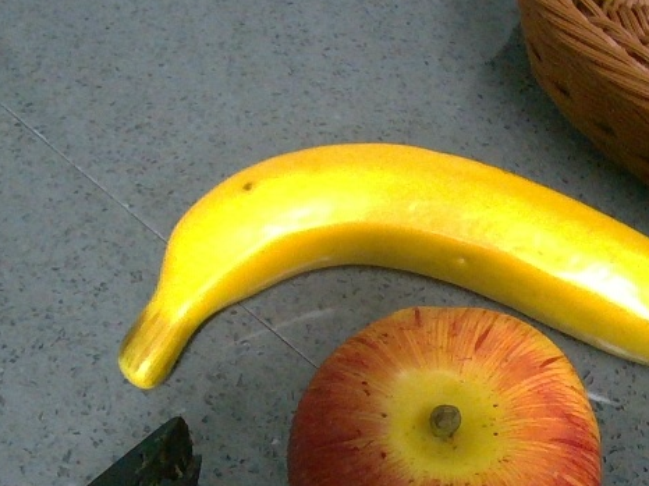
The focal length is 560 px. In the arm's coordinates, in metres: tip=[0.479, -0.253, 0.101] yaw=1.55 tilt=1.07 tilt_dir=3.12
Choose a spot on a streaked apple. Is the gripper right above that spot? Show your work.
Streaked apple: at (443, 461)
Going straight down, the gripper lands at: (410, 435)
Offset right in the image ~ 0.006 m
Offset up in the image ~ -0.005 m
Image right, in the arm's axes = (cos(yaw), sin(yaw)) = (cos(1.55), sin(1.55)) = (0.021, 1.000)
Image up, in the arm's axes = (-sin(yaw), cos(yaw)) = (-1.000, 0.021)
Move = offset right * image right + offset up * image up = 0.006 * (0.021, 1.000) + (-0.005) * (-1.000, 0.021) = (0.005, 0.006) m
Target = tip + move = (0.479, -0.253) + (0.005, 0.006) = (0.484, -0.247) m
Length of the move = sqrt(0.005**2 + 0.006**2) = 0.008 m
Lined up (within 0.02 m)? 0.008 < 0.02, so yes
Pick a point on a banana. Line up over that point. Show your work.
Banana: at (449, 254)
Going straight down, the gripper lands at: (410, 435)
Offset right in the image ~ 0.018 m
Offset up in the image ~ 0.072 m
Image right, in the arm's axes = (cos(yaw), sin(yaw)) = (cos(1.55), sin(1.55)) = (0.021, 1.000)
Image up, in the arm's axes = (-sin(yaw), cos(yaw)) = (-1.000, 0.021)
Move = offset right * image right + offset up * image up = 0.018 * (0.021, 1.000) + 0.072 * (-1.000, 0.021) = (-0.072, 0.020) m
Target = tip + move = (0.479, -0.253) + (-0.072, 0.020) = (0.407, -0.233) m
Length of the move = sqrt((-0.072)**2 + 0.020**2) = 0.075 m
Lined up to begin with (within 0.02 m)? 0.075 >= 0.02, so no
